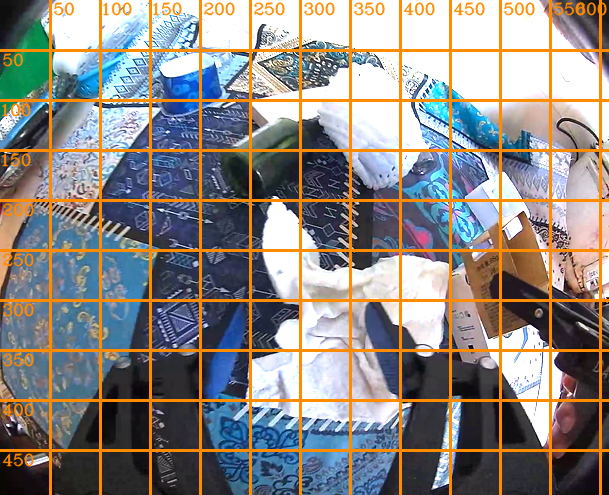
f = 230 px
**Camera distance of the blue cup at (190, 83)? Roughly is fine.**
157 mm

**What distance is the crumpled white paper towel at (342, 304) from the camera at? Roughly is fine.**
127 mm

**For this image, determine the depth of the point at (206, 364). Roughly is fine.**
68 mm

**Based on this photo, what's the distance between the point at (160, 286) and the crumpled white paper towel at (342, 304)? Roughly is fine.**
109 mm

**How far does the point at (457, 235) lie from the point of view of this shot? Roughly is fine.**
185 mm

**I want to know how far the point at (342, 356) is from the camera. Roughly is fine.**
124 mm

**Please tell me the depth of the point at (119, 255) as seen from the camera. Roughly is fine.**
120 mm

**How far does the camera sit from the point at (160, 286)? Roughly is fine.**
120 mm

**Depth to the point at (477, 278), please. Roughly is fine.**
119 mm

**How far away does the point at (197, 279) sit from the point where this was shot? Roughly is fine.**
127 mm

